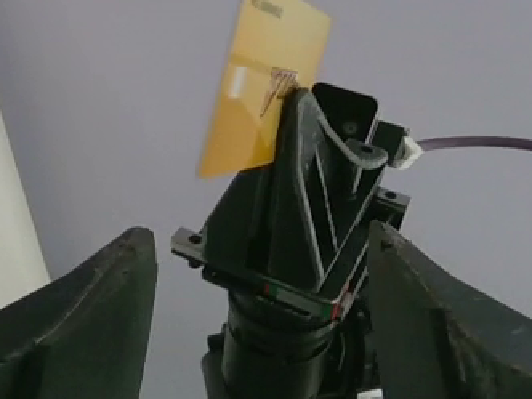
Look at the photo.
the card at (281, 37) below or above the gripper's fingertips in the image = above
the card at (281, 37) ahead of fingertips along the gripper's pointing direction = 7.3 cm
